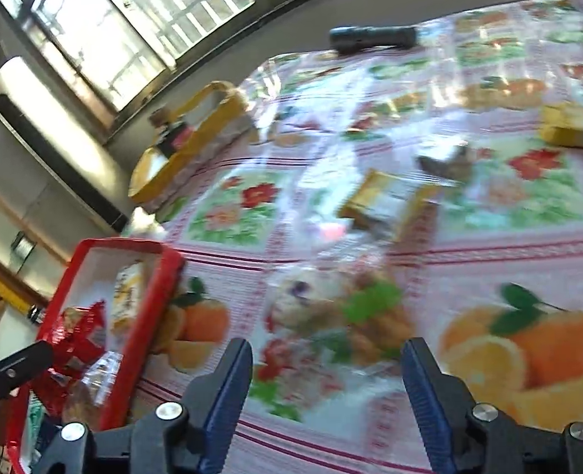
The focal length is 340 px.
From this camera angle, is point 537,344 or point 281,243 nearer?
point 537,344

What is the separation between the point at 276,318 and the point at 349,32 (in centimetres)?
48.3

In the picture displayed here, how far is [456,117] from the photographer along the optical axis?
0.859 feet

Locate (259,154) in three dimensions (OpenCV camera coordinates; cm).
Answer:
(-3.6, -9.0, 36.6)

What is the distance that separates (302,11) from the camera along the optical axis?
42.18 inches

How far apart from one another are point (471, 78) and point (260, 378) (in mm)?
338

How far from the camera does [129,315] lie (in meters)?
0.25

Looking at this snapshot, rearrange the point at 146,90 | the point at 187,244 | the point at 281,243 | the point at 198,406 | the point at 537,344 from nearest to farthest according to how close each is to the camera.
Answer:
the point at 198,406 < the point at 537,344 < the point at 281,243 < the point at 187,244 < the point at 146,90

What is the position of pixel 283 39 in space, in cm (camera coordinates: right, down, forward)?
(-5.0, -77.6, 118.6)

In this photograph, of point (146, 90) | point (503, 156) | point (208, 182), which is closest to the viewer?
point (503, 156)

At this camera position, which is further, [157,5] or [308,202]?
[157,5]

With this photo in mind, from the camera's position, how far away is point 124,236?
44.0 centimetres

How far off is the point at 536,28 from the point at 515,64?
12.4 centimetres

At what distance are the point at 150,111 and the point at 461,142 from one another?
5.958ft

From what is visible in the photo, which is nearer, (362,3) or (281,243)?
(281,243)

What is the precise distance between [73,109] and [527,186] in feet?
7.59

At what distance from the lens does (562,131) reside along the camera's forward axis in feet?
0.56

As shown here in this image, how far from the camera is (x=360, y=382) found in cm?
16.7

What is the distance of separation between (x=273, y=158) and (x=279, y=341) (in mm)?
205

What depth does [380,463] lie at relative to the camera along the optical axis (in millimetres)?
131

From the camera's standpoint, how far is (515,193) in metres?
0.18

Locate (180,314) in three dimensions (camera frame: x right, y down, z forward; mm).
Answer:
(-94, 63, 271)

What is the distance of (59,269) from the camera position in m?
1.78
